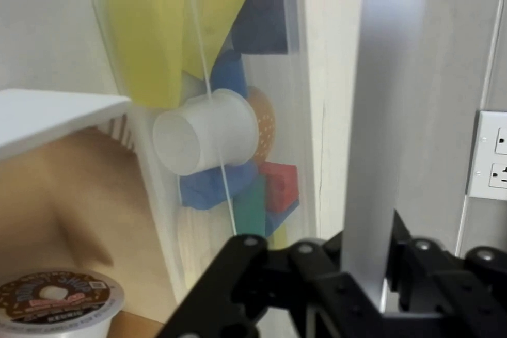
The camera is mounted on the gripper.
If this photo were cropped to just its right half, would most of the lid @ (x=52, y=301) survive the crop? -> no
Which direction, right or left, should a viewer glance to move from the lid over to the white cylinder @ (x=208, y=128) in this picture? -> right
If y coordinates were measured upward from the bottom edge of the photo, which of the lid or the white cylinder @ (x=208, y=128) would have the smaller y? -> the lid
